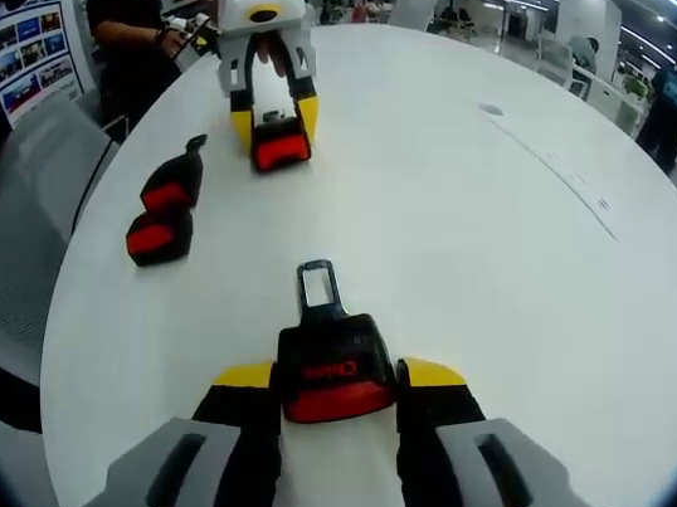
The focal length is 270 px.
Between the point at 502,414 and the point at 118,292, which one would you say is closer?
the point at 502,414

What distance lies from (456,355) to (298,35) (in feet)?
0.96

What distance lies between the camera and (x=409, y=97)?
1.111 ft

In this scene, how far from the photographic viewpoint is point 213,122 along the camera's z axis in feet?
1.09

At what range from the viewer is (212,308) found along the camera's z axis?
151mm

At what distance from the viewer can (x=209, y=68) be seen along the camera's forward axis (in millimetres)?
675

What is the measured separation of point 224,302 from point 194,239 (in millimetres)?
68

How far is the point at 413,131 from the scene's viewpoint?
0.27 m

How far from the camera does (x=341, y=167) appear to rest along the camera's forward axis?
9.02 inches

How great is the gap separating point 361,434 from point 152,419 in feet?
0.39

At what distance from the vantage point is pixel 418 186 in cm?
20.8

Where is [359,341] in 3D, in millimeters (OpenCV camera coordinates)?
(9, 39, 114)

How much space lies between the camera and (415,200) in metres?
0.20

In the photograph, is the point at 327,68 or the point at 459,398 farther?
the point at 327,68

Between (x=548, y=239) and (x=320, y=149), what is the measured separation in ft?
0.74

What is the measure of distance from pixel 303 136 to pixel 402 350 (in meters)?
0.18

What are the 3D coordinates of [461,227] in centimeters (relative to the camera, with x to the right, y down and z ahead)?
(8.9, -1.9, 18.0)

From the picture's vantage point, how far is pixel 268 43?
21.0cm

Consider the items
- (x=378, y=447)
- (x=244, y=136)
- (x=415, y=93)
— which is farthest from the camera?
(x=415, y=93)

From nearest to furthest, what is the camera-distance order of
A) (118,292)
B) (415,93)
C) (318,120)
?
(118,292), (318,120), (415,93)

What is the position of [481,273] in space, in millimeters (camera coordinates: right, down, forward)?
(92, 13, 155)

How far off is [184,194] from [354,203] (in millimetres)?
140

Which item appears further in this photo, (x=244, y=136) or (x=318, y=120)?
(x=318, y=120)
